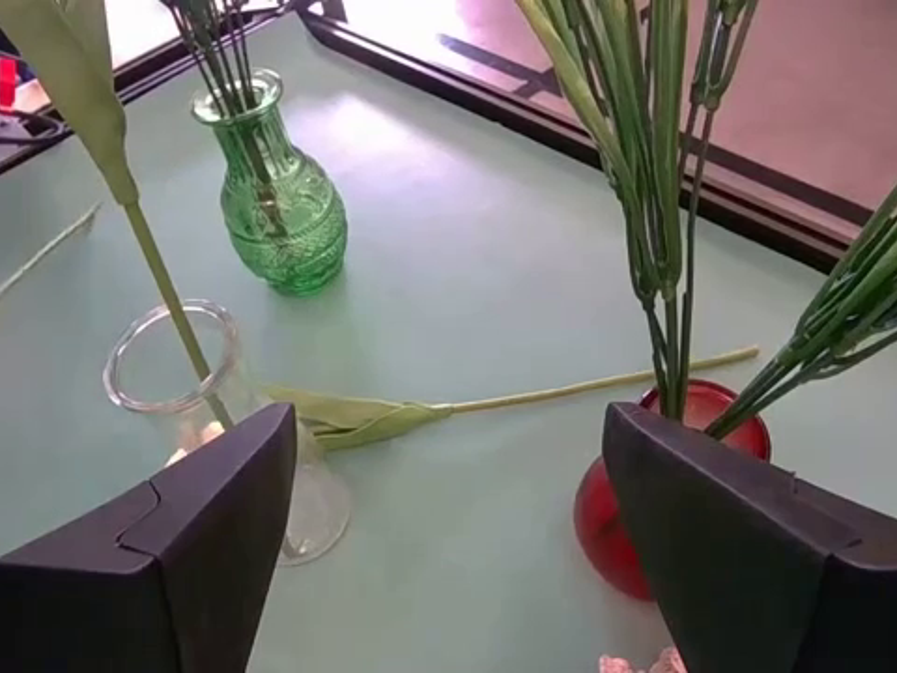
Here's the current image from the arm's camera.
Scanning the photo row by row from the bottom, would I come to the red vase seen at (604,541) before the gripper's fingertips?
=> yes
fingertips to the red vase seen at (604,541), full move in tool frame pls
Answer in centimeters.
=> right by 7.0 cm, then down by 11.3 cm, then forward by 10.8 cm
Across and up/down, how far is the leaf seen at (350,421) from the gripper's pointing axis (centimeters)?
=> left by 4.2 cm, then down by 10.0 cm
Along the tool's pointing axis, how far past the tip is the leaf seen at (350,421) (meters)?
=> 0.186 m
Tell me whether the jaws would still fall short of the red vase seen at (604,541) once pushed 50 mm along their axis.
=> yes
